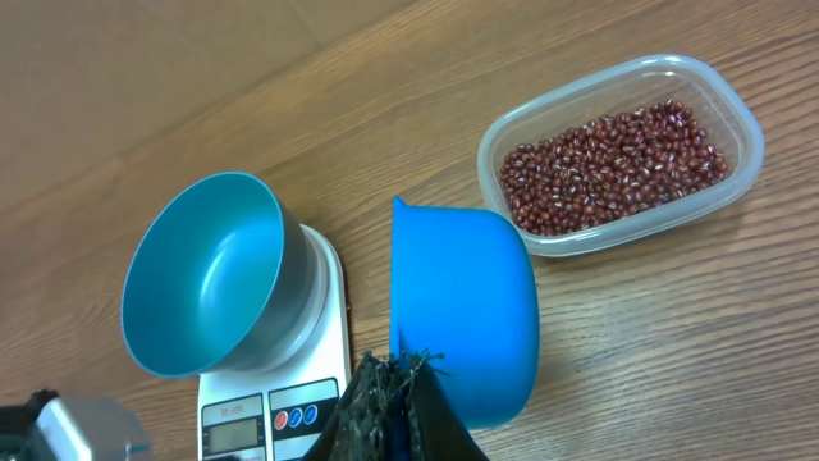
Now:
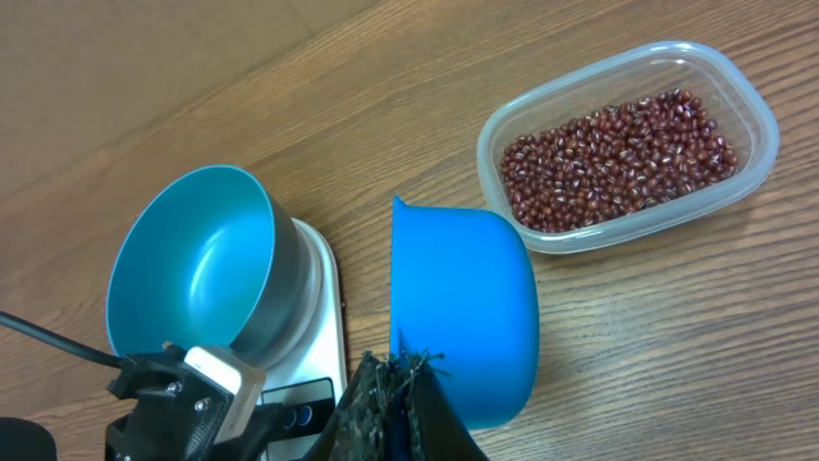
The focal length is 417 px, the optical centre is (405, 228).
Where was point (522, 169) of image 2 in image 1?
[521, 176]
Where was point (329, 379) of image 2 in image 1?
[334, 379]
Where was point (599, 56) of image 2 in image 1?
[596, 69]
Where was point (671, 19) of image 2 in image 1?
[665, 33]
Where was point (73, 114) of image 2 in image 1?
[89, 124]
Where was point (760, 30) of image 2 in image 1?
[750, 43]
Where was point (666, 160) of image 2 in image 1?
[658, 167]
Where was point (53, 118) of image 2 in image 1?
[69, 128]
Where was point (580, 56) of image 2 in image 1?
[578, 69]
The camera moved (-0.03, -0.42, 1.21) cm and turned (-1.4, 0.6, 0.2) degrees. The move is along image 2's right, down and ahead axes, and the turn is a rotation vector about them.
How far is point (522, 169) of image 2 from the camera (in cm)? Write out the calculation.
Same point in image 1: (521, 176)
Lens distortion: small
Without the rotation = (521, 176) rotated by (1.4, -0.6, -0.2) degrees = (516, 165)
Shift in x = 516 - 522 = -6 px, too small to triangulate
Depth ≈ 29.8 cm
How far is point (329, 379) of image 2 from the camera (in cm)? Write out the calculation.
Same point in image 1: (334, 379)
Lens distortion: small
Without the rotation = (334, 379) rotated by (1.4, -0.6, -0.2) degrees = (331, 368)
Shift in y = 368 - 379 = -11 px
Pixels from centre = 368 - 228 = 140 px
Depth = (focal length · move down - pixels from centre · move ahead) / shift = (417 · (-0.42) - 140 · 1.21) / (-11) = (-175.14 - 169.4) / (-11) = -344.54 / (-11) = 31.3 cm
